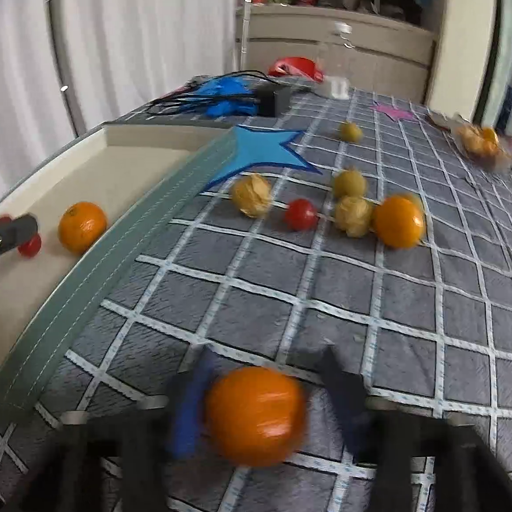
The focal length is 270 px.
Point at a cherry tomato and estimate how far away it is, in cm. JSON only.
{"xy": [302, 216], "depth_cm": 17.2}
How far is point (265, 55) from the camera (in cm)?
116.5
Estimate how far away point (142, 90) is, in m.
0.70
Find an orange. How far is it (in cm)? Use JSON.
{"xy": [255, 408], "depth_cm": 8.5}
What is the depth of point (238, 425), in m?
0.08
